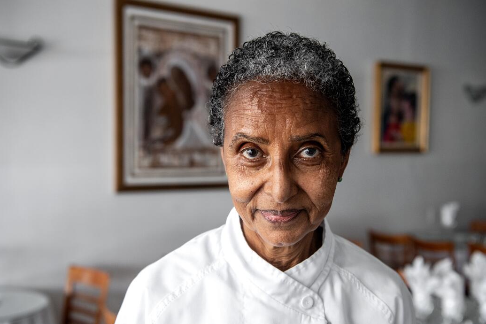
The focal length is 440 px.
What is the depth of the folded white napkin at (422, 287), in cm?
219.3
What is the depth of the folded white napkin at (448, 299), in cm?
211.1
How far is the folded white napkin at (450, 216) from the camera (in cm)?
453.1
